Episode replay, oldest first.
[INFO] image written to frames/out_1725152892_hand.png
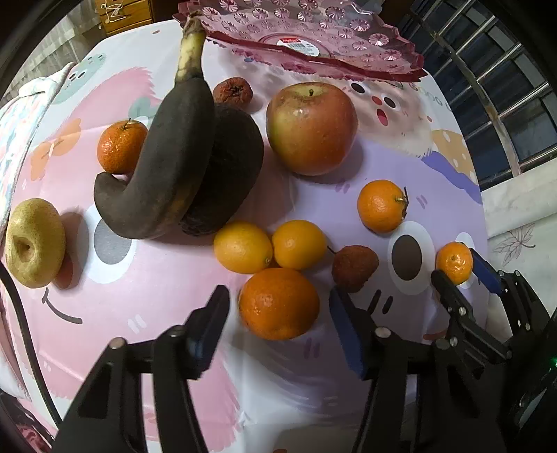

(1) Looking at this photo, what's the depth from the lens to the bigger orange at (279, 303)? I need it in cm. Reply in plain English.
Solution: Roughly 10.7 cm from the viewpoint.
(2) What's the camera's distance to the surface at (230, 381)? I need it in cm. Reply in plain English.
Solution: Somewhere near 12.6 cm.
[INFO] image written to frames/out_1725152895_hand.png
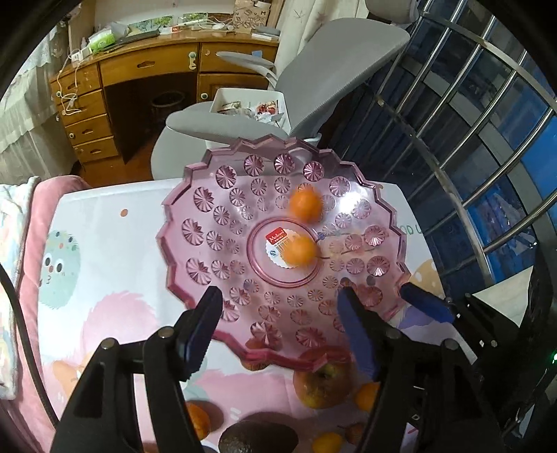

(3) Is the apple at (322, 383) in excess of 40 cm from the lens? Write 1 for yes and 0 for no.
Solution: 0
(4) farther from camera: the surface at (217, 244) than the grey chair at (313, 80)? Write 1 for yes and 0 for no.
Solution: 0
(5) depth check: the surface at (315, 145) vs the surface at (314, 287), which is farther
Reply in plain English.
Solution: That would be the surface at (315, 145).
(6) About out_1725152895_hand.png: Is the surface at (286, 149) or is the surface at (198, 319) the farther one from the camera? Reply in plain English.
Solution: That would be the surface at (286, 149).
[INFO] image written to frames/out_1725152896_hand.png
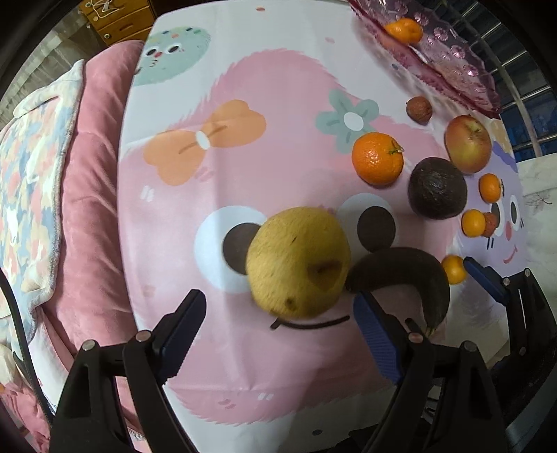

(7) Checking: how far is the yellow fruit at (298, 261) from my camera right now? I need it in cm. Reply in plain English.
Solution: The depth is 11.0 cm.
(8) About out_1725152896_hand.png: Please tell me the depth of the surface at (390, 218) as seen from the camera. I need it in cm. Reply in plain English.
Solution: The depth is 17.4 cm.
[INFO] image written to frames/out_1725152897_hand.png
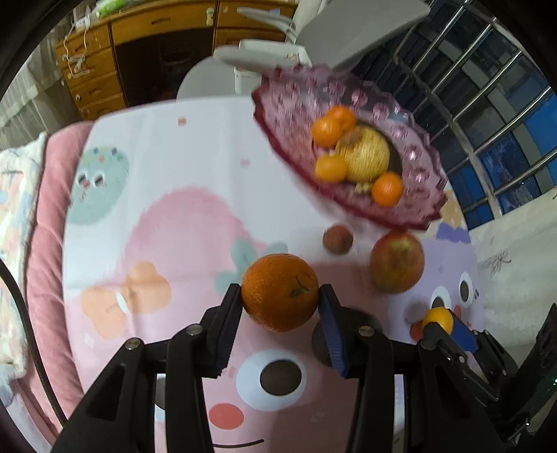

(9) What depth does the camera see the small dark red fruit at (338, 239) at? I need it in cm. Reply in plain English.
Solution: 20.2 cm from the camera.
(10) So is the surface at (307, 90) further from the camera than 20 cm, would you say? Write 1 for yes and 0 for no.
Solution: 1
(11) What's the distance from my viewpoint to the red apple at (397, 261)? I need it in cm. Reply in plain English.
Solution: It's about 18.3 cm away.
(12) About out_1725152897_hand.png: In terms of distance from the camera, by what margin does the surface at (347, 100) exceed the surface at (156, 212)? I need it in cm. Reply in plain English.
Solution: It's 8.4 cm deeper.
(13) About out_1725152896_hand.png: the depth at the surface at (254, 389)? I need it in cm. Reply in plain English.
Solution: It's 16.5 cm away.
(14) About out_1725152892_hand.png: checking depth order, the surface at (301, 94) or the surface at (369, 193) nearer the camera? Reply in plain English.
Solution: The surface at (301, 94), by the look of it.
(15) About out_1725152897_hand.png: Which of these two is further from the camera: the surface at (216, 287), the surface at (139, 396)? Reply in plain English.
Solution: The surface at (216, 287) is deeper.
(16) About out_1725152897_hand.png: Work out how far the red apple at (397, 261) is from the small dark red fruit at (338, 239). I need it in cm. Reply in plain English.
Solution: approx 6.3 cm
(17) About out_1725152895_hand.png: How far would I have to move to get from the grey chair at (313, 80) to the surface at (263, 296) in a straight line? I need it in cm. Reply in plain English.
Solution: It's about 51.4 cm.
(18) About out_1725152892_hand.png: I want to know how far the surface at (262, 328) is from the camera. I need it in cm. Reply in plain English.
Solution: About 10.7 cm.
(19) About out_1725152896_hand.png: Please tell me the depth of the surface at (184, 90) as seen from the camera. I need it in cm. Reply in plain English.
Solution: It's 15.9 cm away.
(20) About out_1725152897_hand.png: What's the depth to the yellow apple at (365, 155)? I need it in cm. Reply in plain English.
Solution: It's about 20.5 cm away.
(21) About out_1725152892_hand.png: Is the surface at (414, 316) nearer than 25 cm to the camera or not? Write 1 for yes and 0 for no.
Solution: 1
